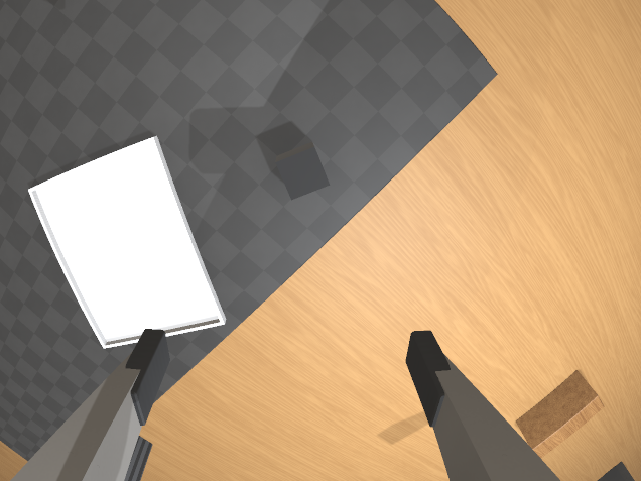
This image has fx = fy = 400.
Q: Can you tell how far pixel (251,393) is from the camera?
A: Depth: 5.0 ft.
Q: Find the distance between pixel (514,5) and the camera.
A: I'd say 3.5 ft.
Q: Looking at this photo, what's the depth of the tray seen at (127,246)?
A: Depth: 1.4 ft.
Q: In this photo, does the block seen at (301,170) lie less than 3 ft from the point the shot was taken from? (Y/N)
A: Y
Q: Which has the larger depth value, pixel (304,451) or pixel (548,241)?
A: It's pixel (304,451).
